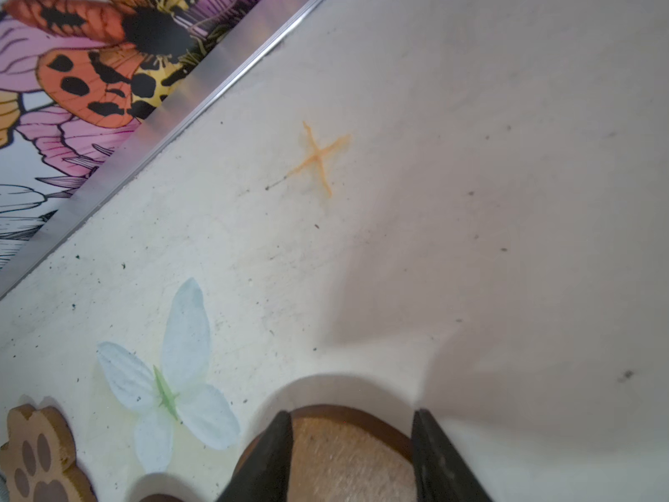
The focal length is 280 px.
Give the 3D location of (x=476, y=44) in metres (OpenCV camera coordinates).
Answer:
(0.047, -0.063, 0.092)

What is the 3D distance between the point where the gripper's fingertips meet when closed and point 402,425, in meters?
0.02

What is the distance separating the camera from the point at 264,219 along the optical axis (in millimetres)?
130

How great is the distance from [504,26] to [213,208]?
134 mm

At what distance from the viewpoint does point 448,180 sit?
0.10m

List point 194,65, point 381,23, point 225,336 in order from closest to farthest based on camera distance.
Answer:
1. point 381,23
2. point 225,336
3. point 194,65

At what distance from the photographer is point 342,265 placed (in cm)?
11.3

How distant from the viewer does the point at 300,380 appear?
0.398 ft

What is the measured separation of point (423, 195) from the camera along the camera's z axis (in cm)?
9.9

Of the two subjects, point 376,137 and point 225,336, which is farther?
point 225,336

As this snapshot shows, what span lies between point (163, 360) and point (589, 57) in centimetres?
21.7

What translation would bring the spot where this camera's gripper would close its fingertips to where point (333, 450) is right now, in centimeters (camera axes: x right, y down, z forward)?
(-0.5, 1.4, 1.0)

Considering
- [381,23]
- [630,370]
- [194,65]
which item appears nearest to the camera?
[630,370]

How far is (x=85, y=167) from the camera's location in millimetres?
219

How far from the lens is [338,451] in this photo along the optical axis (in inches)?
3.95

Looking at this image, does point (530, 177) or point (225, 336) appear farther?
point (225, 336)

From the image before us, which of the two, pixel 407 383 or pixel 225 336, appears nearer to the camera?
pixel 407 383

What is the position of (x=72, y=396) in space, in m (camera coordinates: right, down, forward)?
(-0.184, 0.097, 0.206)

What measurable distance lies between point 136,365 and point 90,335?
4.9 centimetres

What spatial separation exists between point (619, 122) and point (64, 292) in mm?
306

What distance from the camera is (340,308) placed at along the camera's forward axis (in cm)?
11.3

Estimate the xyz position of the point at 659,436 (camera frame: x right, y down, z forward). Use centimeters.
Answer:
(9.0, 4.7, 6.9)

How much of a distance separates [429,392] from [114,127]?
9.35 inches

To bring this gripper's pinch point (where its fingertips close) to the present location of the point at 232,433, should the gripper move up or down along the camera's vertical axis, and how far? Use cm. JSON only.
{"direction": "down", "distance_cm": 2.9}

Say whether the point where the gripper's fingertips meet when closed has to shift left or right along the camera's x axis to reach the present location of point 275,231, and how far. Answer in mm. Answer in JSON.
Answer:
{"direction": "left", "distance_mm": 31}

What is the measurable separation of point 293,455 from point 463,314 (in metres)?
0.08

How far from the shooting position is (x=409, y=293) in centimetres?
10.1
